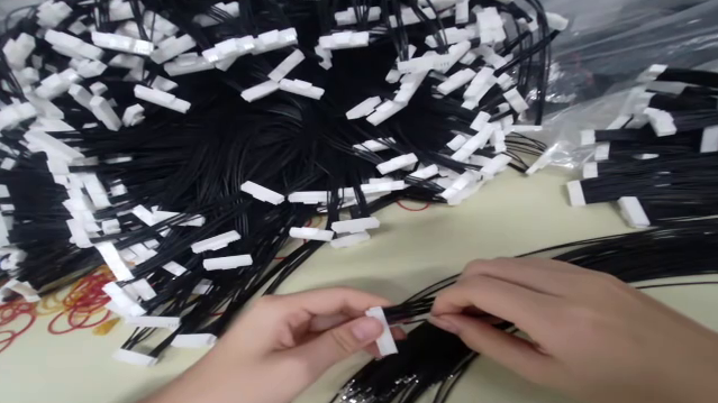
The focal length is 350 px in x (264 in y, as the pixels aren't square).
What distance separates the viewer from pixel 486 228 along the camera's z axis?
27.4 cm

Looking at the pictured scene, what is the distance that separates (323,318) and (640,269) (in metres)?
0.186

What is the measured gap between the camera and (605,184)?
0.277m

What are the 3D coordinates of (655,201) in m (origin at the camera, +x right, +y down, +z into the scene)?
(0.203, 0.002, 0.256)

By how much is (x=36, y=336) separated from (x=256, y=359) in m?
0.253

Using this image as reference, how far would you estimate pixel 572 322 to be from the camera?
11.4cm

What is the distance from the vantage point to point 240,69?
0.275 meters

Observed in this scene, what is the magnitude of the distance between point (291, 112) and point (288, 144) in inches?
1.36

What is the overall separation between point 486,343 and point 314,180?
0.184 metres

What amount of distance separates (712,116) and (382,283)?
26.3cm

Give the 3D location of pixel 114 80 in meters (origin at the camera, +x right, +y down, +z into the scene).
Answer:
(-0.177, -0.113, 0.270)

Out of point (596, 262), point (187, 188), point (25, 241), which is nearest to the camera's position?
point (596, 262)

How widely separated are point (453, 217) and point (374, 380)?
17.8 cm

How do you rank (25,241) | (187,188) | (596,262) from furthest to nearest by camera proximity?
(25,241)
(187,188)
(596,262)

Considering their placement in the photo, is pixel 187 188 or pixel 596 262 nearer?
pixel 596 262

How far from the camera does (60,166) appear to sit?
8.64 inches

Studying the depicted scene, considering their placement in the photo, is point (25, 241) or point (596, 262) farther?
point (25, 241)

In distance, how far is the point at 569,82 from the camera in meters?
0.377

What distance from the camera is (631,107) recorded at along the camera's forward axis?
30.9 cm

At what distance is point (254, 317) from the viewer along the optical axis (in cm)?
15.0

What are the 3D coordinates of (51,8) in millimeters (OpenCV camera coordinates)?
(-176, -142, 220)

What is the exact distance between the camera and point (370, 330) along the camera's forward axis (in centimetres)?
15.9
